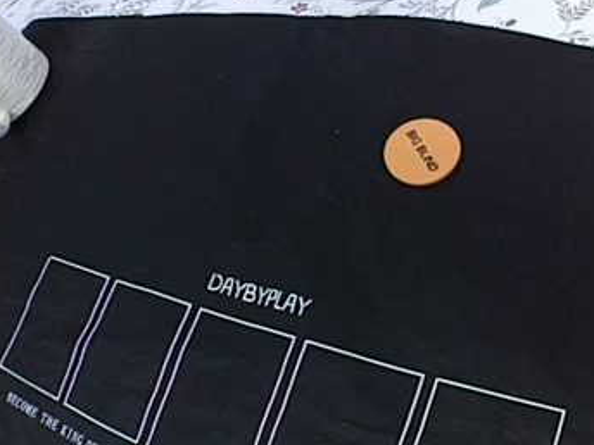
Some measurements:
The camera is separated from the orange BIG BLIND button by 14.4 in.
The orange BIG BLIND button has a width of 1.9 in.
